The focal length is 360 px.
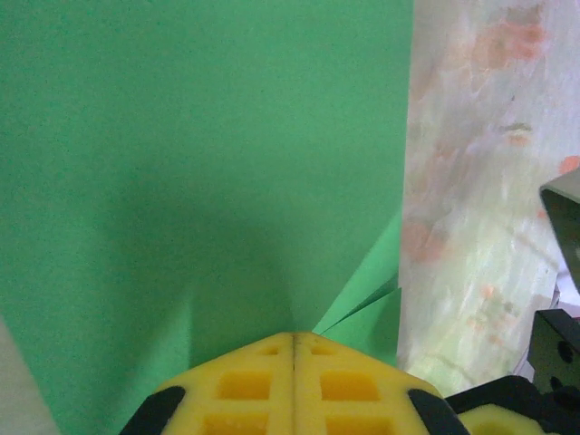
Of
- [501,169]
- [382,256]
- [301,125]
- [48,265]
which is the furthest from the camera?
[501,169]

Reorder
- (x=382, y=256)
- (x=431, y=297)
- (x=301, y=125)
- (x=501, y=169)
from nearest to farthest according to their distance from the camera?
(x=301, y=125) < (x=382, y=256) < (x=431, y=297) < (x=501, y=169)

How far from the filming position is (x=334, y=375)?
0.233 ft

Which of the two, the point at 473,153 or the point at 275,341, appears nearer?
the point at 275,341

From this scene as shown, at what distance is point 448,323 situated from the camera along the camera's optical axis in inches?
7.49

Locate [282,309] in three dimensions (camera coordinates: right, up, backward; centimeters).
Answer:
(-0.2, -2.3, -8.9)

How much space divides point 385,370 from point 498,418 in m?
0.054

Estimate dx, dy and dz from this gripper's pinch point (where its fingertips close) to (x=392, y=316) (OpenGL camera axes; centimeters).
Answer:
(3.9, -0.9, -4.3)

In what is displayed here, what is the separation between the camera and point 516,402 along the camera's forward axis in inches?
3.95

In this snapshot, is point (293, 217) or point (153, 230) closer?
point (153, 230)

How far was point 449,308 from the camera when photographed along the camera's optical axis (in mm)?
187

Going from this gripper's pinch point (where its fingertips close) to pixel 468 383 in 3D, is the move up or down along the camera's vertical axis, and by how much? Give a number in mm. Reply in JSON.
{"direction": "down", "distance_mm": 87}

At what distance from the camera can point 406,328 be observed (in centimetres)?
15.1

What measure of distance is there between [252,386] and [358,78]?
7.8 centimetres

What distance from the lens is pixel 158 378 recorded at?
2.73 inches

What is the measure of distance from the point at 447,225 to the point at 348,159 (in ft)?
0.289

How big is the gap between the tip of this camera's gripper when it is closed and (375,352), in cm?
5.4

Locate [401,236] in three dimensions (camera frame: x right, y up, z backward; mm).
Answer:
(42, -7, -132)

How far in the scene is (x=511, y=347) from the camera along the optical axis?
34.5cm

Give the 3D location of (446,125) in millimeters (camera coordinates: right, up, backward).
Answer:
(63, 37, -142)

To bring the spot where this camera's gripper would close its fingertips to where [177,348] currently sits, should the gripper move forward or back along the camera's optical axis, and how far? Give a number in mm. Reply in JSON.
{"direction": "back", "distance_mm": 25}

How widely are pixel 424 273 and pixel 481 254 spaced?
0.259 ft

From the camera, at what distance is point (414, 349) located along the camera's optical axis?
162 mm

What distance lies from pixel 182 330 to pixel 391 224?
80mm

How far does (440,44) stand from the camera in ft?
0.415

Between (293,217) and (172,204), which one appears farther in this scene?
(293,217)

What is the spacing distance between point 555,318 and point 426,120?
0.268ft
